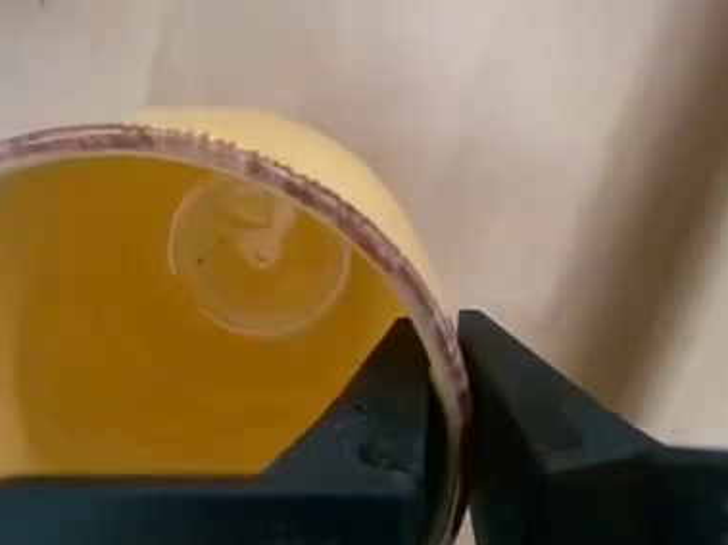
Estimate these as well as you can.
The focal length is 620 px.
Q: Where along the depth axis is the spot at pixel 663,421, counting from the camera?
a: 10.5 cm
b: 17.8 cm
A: b
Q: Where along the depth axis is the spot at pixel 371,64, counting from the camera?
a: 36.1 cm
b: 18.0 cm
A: b
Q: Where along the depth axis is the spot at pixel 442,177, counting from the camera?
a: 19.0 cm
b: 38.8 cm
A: a
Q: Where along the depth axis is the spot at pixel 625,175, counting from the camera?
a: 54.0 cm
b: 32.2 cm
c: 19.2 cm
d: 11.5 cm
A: c
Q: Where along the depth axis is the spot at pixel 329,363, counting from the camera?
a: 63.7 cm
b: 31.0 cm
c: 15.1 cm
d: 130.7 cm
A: c
